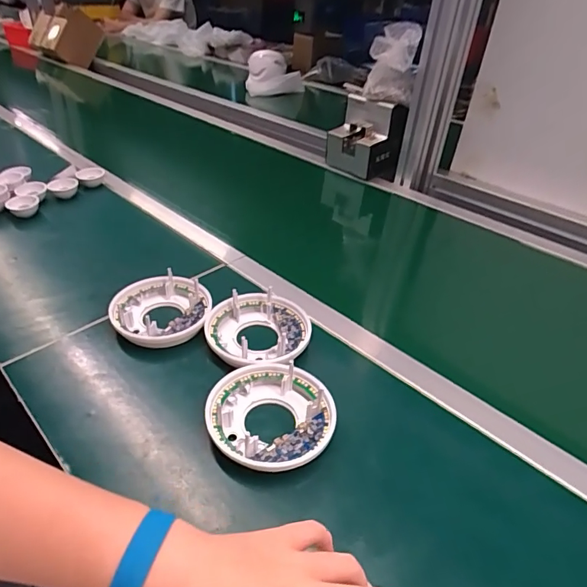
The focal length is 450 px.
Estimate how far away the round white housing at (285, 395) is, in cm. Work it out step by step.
Edge pixels: (204, 417), (337, 417)
True span ≈ 13.9 cm
Span in pixels = 337 - 204 = 133 px
Distance = focal length * true span / span in pixels = 450 * 13.9 / 133 = 47.0 cm
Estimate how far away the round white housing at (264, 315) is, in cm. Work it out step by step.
Edge pixels: (203, 327), (312, 327)
True span ≈ 13.8 cm
Span in pixels = 312 - 203 = 109 px
Distance = focal length * true span / span in pixels = 450 * 13.8 / 109 = 57.0 cm
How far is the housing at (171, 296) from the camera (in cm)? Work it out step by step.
Edge pixels: (108, 308), (212, 308)
True span ≈ 14.0 cm
Span in pixels = 212 - 108 = 104 px
Distance = focal length * true span / span in pixels = 450 * 14.0 / 104 = 60.6 cm
